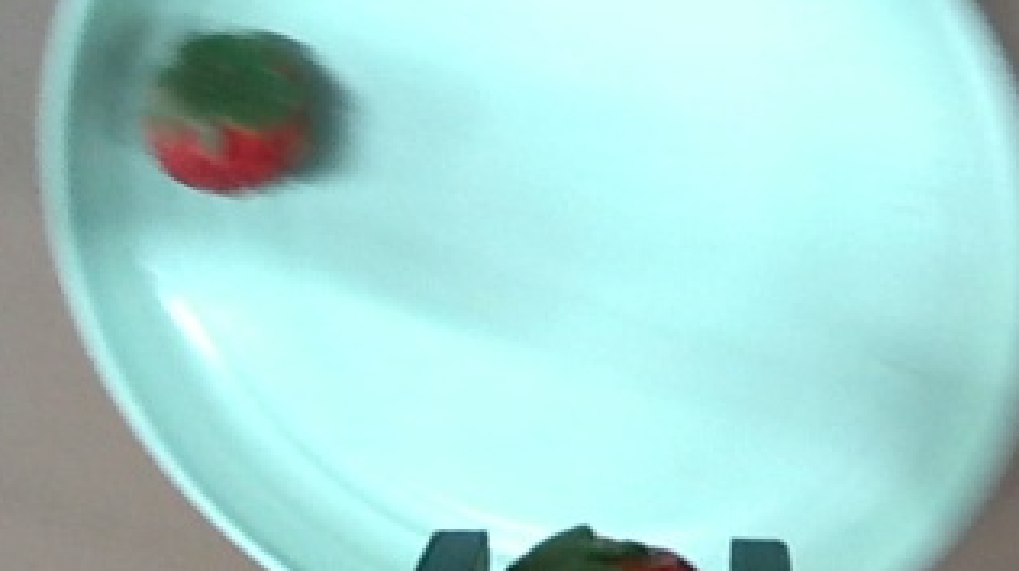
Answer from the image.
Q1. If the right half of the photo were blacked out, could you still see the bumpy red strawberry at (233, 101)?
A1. yes

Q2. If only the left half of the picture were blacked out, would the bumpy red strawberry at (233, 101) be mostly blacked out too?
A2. yes

